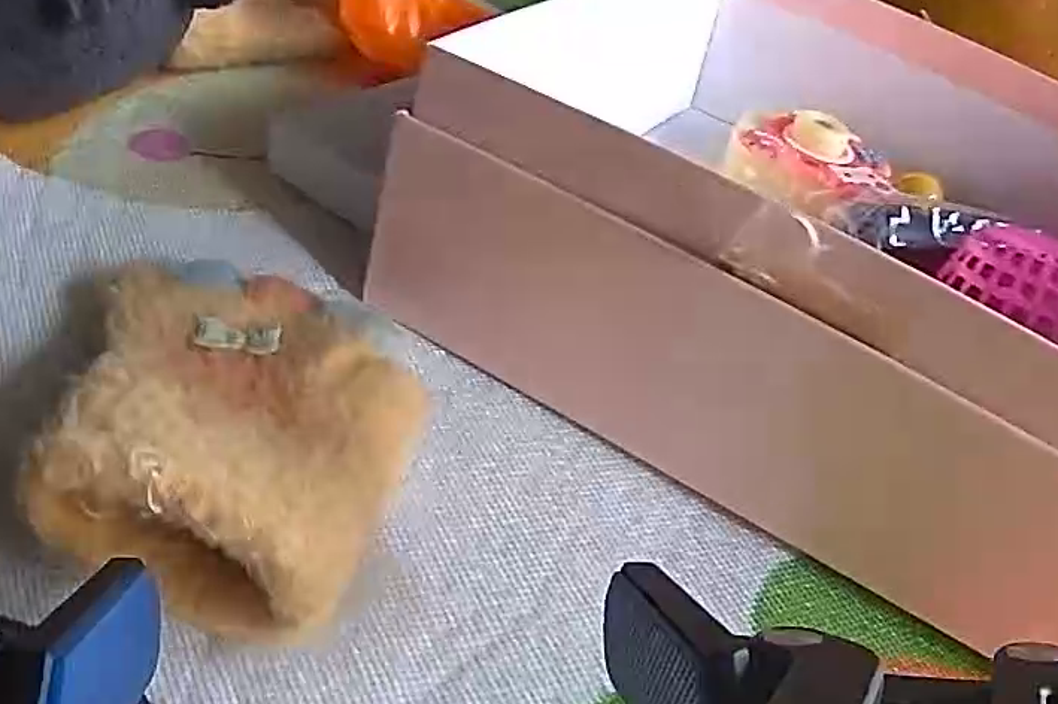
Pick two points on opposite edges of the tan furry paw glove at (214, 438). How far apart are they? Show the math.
Actual span ≈ 6.0 cm
Endpoints: (71, 377), (389, 513)
Apparent span = √((389 - 71)² + (513 - 377)²) = 346 px
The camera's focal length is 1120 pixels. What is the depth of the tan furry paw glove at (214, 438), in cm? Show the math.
Distance = focal length · actual span / apparent span = 1120 · 6.0 / 346 = 19.4 cm
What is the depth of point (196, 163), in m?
0.302
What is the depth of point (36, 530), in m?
0.181
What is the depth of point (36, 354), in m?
0.228
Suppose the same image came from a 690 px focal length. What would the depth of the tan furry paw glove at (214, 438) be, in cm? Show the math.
Distance = focal length · actual span / apparent span = 690 · 6.0 / 346 = 12.0 cm
